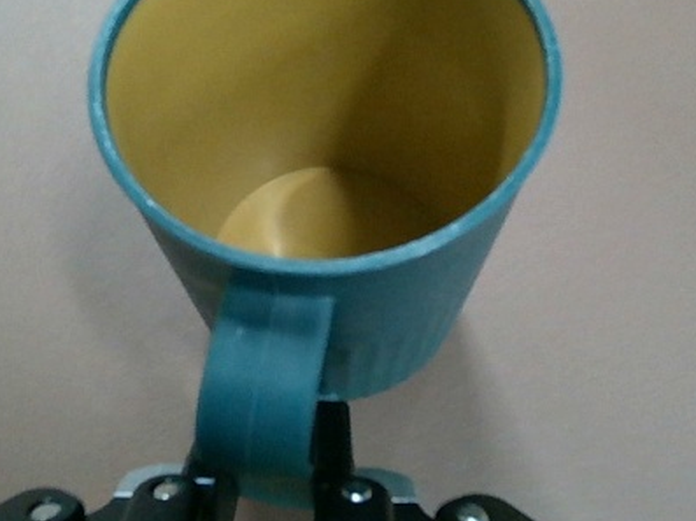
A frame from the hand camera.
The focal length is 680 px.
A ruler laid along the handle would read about 29 mm.
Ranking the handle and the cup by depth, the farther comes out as the cup.
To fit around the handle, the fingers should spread 18 mm.
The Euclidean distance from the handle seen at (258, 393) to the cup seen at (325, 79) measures 91 mm.
